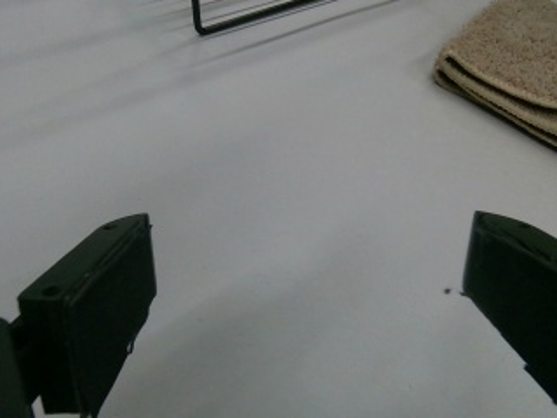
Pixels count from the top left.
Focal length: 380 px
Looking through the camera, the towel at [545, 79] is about 217 millimeters away.
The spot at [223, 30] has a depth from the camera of 238 millimeters.
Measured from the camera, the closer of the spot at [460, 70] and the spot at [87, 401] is the spot at [87, 401].
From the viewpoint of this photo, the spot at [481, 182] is 181 millimeters away.
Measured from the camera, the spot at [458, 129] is 203 millimeters away.
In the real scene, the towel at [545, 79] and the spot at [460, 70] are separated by 48 millimeters, point to point.
